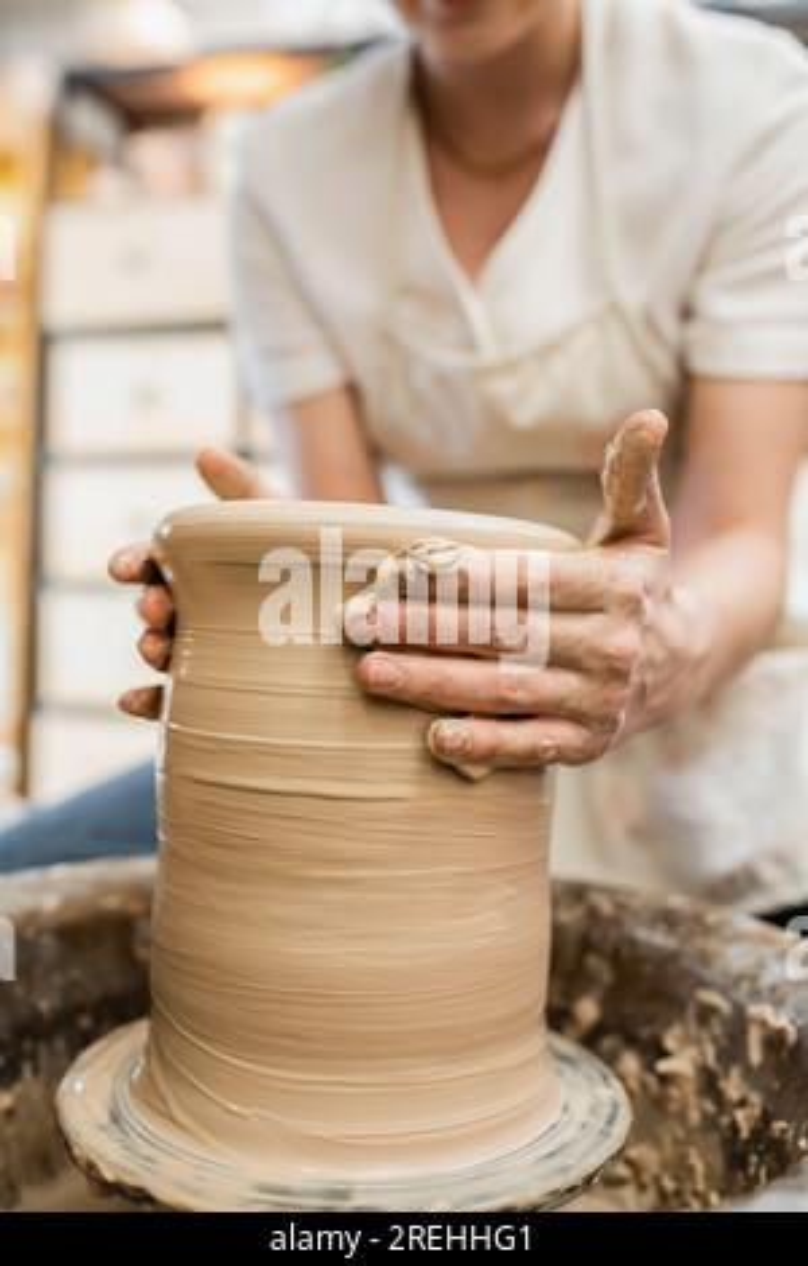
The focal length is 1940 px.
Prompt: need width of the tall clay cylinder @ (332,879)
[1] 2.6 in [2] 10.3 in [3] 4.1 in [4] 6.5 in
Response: [4]

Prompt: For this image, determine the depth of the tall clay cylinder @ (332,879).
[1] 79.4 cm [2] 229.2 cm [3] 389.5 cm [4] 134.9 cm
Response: [1]

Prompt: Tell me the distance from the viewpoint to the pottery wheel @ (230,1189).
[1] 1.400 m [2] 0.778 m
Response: [2]

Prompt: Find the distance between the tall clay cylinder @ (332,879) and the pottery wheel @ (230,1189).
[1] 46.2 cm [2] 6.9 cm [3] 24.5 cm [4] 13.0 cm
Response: [4]

